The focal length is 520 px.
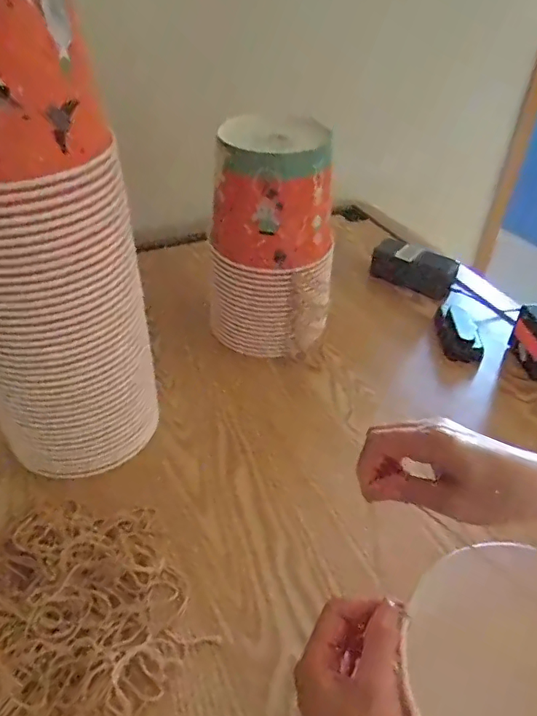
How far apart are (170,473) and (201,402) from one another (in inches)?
4.41

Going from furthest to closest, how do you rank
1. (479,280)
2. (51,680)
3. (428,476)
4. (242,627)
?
(479,280) > (242,627) > (51,680) > (428,476)

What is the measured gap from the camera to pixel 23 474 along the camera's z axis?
545 mm

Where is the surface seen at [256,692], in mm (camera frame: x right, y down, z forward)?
(-9, 255, 398)

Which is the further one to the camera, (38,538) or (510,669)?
(38,538)

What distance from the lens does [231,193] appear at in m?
0.583

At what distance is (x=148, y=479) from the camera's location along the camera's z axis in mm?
547

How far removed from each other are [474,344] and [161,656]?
533 mm

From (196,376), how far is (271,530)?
0.235 metres

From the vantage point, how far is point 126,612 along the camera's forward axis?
1.405 ft

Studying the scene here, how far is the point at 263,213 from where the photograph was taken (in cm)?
57.8

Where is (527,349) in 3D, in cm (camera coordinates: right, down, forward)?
(33.9, -1.1, 68.4)

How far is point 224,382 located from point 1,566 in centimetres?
31.3

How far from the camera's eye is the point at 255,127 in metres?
0.598

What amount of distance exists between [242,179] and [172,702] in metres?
0.482

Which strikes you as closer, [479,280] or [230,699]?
[230,699]

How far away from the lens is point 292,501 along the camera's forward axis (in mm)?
535

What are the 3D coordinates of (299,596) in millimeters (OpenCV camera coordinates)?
(27, 208, 454)

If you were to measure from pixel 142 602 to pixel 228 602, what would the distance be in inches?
2.87

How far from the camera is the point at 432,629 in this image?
0.367 m

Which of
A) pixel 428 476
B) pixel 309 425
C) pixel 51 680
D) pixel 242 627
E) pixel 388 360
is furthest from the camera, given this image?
pixel 388 360

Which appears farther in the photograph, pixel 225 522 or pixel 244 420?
pixel 244 420

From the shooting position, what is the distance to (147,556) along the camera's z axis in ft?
1.544
